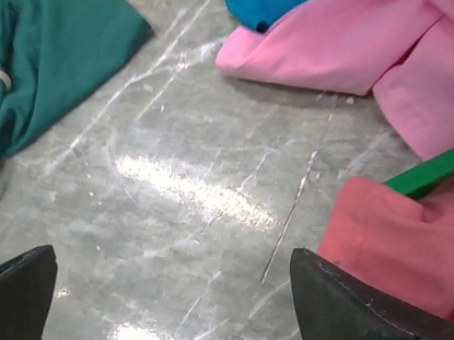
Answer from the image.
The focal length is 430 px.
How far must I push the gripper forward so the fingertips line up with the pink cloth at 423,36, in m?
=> 0.167 m
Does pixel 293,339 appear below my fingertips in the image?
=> yes
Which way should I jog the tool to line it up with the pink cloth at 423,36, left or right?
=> right
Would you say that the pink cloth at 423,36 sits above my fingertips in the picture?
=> yes
